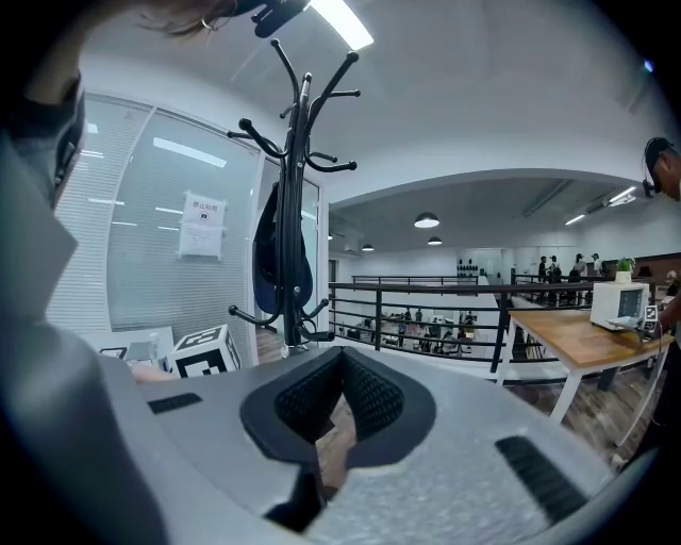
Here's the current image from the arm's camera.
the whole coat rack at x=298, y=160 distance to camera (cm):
28.2
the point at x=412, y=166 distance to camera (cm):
160.7
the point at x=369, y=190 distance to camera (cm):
191.8
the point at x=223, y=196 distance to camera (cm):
109.1
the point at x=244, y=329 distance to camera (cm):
125.4
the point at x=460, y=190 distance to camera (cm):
260.8
